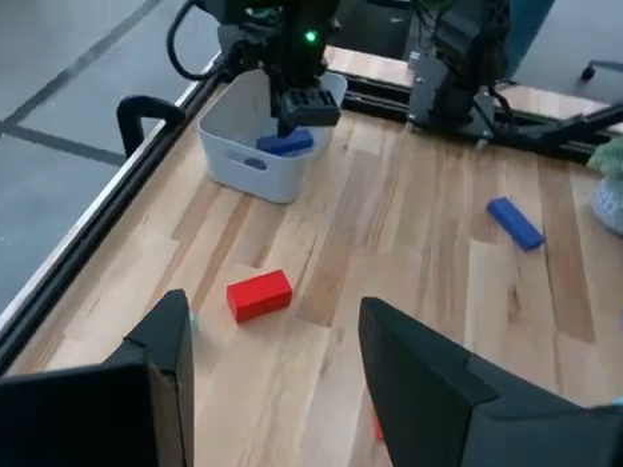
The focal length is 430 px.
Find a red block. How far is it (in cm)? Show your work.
Location: (259, 294)
Edge pixels: (228, 306), (290, 285)
Size in the image = sqrt((290 - 228)^2 + (306 - 285)^2) = 65 px
Real size: about 6.4 cm
Distance = focal length * real size / size in the image = 430 * 6.4 / 65 = 42.3 cm
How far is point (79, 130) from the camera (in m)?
1.967
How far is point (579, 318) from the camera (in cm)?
45.8
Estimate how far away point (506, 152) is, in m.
0.629
